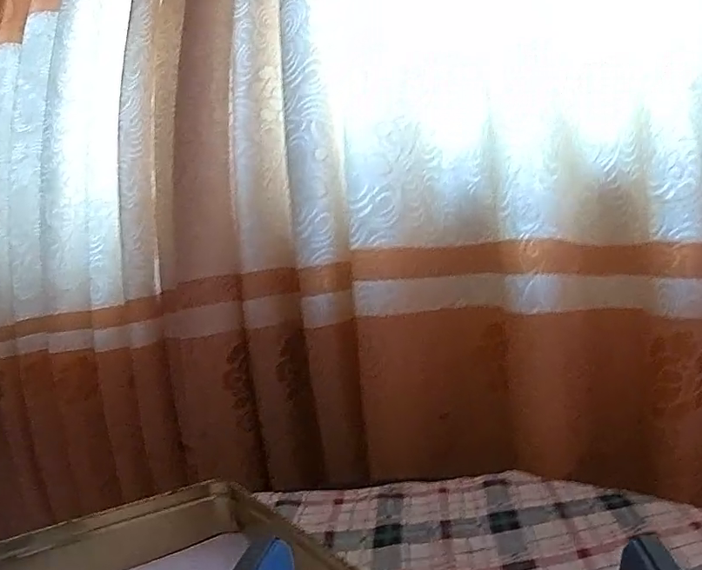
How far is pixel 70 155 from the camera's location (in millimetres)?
815

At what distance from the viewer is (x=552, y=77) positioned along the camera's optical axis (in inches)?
18.51

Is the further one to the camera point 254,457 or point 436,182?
point 254,457

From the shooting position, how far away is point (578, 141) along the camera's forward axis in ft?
1.584

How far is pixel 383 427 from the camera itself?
53.6 centimetres

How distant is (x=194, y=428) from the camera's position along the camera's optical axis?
2.114 ft

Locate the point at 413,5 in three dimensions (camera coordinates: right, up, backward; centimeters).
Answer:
(5.3, 31.4, -53.5)

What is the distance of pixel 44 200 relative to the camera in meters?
0.836

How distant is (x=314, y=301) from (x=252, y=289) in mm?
91

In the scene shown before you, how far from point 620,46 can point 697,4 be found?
9.8cm

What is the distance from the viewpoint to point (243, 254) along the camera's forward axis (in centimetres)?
62.7

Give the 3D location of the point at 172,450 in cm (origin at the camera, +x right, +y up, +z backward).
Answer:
(-26.2, -22.1, -71.0)

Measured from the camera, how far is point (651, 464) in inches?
16.36

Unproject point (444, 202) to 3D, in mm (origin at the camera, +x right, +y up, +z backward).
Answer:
(96, 89, -557)

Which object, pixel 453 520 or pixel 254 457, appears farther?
pixel 254 457

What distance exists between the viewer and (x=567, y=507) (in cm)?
32.4

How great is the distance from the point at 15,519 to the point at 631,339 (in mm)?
1276

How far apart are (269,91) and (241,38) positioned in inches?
3.60

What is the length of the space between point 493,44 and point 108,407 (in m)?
0.730

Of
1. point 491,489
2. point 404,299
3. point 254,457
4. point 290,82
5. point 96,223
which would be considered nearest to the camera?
point 491,489

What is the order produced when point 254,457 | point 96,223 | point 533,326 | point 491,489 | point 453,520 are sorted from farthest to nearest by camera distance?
1. point 96,223
2. point 254,457
3. point 533,326
4. point 491,489
5. point 453,520

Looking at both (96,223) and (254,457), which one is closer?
(254,457)

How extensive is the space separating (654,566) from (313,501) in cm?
35.0
